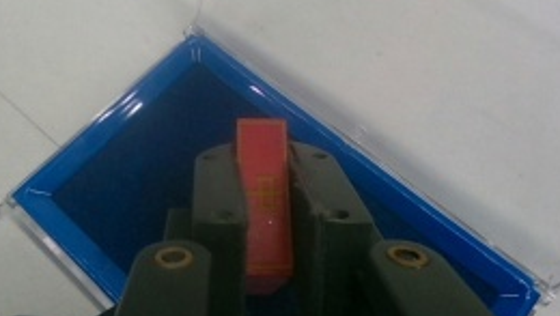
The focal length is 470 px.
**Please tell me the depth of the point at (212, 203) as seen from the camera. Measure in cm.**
approx. 8.3cm

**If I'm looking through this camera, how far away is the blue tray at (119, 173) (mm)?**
approx. 139mm

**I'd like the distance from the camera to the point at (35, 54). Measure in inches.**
approx. 6.7in

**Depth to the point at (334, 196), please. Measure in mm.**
approx. 86mm

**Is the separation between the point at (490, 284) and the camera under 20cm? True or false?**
true

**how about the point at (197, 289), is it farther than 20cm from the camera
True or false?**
false

